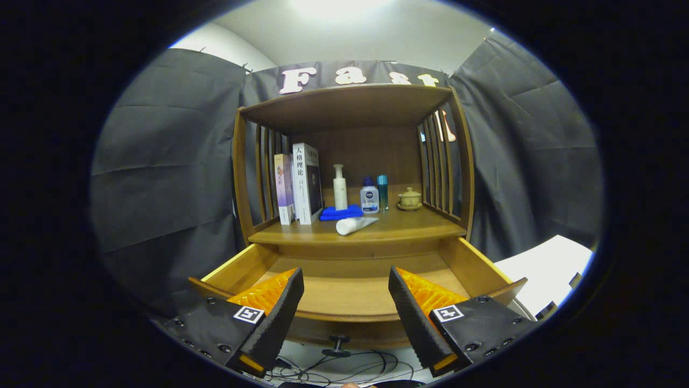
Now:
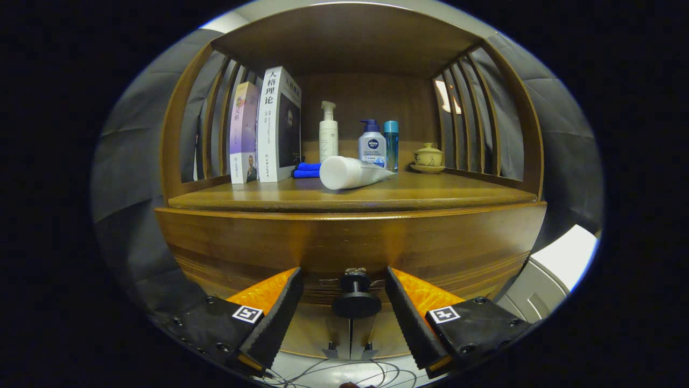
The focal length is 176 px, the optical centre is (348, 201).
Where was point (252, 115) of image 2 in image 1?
[288, 178]
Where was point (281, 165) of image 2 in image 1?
[312, 213]
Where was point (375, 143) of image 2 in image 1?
[371, 194]
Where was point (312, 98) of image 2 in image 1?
[326, 154]
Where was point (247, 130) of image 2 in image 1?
[287, 190]
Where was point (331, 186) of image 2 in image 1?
[342, 233]
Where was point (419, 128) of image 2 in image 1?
[406, 171]
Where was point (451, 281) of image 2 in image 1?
hidden
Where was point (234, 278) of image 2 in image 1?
hidden
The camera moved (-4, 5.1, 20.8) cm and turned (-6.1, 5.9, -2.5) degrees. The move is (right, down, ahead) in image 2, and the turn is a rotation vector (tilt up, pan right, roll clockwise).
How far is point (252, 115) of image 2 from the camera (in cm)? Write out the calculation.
Match in image 1: (288, 178)
Lens distortion: too large to triangulate
Estimated depth ≈ 26.3 cm
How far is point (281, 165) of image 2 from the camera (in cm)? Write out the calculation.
Match in image 1: (312, 213)
Lens distortion: too large to triangulate
Estimated depth ≈ 28.6 cm
